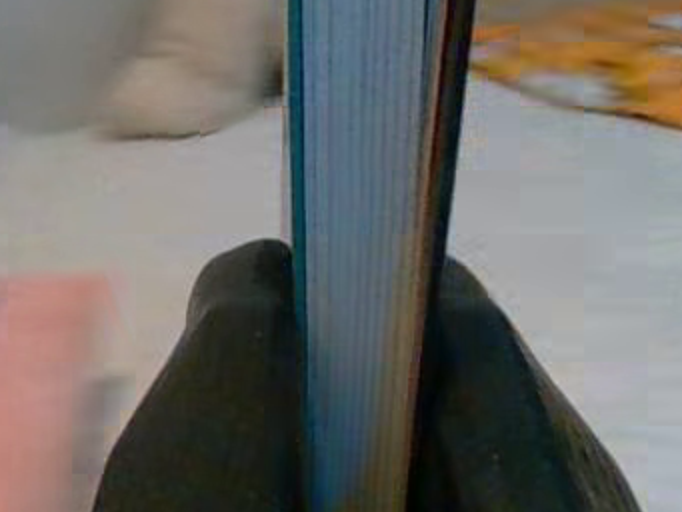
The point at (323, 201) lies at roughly 2.7 in from the camera.
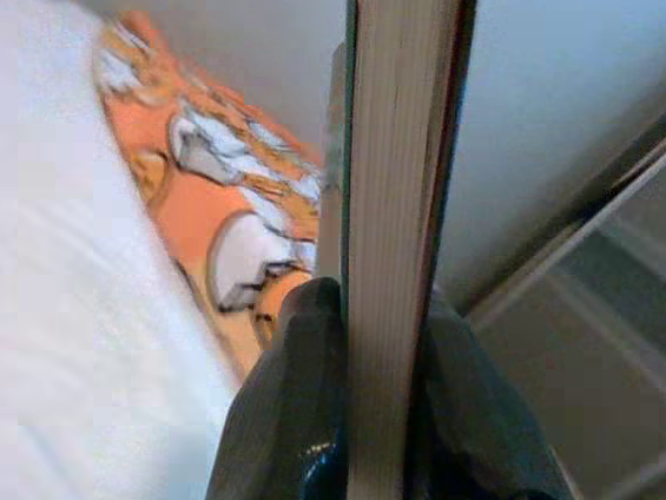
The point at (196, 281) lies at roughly 17.8 in from the camera.
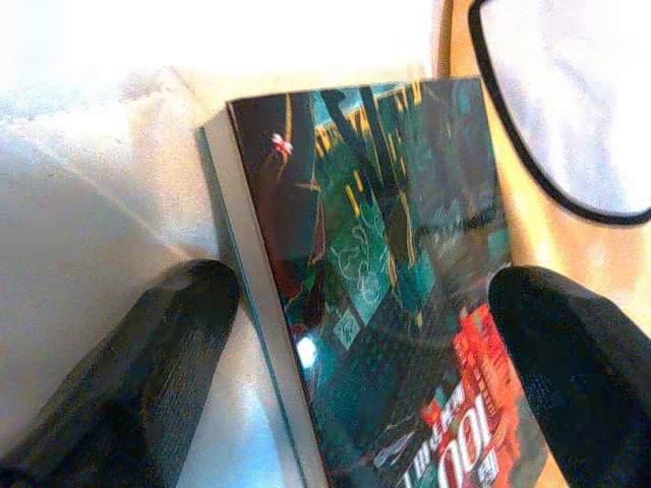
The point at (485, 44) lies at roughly 7.2 in from the camera.
